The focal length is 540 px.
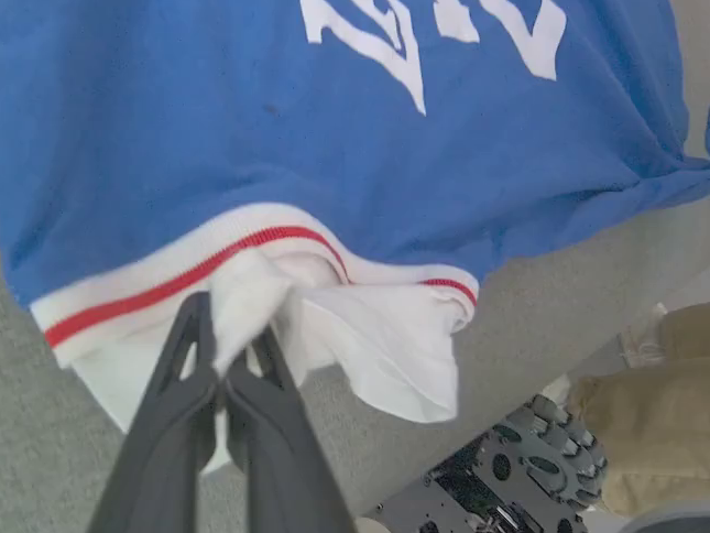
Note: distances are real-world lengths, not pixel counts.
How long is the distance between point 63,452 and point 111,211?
6.4cm

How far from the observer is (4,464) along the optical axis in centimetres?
12.3

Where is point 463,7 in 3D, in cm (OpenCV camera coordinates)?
(4.9, -11.9, 25.6)

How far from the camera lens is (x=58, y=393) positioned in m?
0.133

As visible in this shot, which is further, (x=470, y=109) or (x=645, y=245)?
(x=645, y=245)

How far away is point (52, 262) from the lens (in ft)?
0.409

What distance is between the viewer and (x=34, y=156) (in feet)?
0.398

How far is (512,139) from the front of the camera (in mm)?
263

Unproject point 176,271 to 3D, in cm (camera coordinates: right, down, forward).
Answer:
(-4.8, 0.2, 14.3)

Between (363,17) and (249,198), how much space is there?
0.101m

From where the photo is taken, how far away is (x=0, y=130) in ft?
0.388

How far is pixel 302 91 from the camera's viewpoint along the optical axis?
189mm

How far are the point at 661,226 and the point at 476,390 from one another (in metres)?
0.212

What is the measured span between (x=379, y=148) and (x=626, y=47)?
213mm

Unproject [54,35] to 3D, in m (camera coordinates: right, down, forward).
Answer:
(-0.077, -0.060, 0.126)

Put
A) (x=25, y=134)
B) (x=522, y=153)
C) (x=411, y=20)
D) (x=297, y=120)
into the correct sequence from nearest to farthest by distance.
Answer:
(x=25, y=134) → (x=297, y=120) → (x=411, y=20) → (x=522, y=153)

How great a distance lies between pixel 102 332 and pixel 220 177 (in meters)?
0.058

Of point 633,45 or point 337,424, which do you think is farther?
point 633,45

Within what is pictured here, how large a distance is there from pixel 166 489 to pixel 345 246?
0.133 metres

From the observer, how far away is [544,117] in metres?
0.283

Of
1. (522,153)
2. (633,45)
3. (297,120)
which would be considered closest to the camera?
(297,120)

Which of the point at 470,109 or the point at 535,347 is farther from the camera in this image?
the point at 535,347

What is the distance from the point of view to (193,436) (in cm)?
7.2
